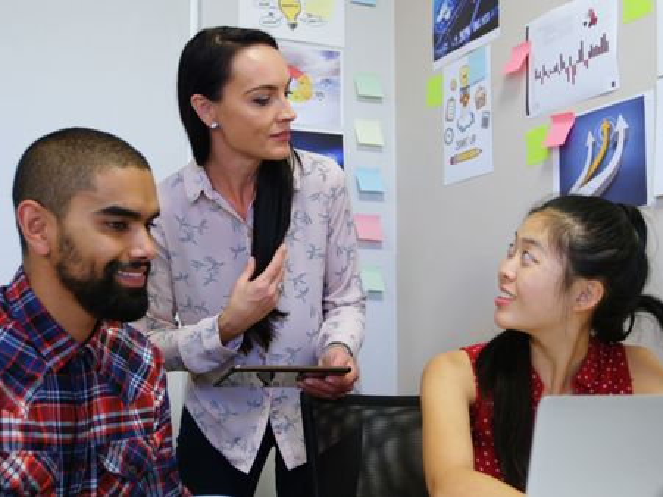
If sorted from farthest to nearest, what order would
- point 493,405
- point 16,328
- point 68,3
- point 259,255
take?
1. point 68,3
2. point 259,255
3. point 493,405
4. point 16,328

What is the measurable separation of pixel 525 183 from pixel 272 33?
828 mm

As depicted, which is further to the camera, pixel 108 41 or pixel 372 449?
pixel 108 41

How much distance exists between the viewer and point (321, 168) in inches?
68.0

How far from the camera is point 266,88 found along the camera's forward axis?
1608 millimetres

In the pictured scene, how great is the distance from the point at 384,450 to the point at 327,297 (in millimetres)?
431

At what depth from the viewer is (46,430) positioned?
1083 millimetres

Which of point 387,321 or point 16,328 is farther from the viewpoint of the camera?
point 387,321

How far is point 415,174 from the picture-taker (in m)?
2.38

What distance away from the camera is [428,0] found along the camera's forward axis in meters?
2.34

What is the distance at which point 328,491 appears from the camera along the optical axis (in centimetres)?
133

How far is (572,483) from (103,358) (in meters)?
0.70

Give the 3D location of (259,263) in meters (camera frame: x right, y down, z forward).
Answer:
(-0.13, 0.03, 1.62)

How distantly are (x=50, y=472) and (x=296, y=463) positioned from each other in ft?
1.96

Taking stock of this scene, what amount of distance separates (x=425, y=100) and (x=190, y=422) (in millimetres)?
1133

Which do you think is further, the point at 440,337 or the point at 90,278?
the point at 440,337

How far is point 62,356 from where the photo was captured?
1.12m

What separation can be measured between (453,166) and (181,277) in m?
0.84

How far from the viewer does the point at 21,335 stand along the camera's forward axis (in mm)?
1093

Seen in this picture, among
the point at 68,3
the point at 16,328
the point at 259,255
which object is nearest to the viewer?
the point at 16,328

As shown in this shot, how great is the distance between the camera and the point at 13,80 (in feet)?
6.84

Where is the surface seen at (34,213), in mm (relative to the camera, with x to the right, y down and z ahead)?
(-396, -46, 1175)

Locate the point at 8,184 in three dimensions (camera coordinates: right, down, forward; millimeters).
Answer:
(-763, -151, 2076)
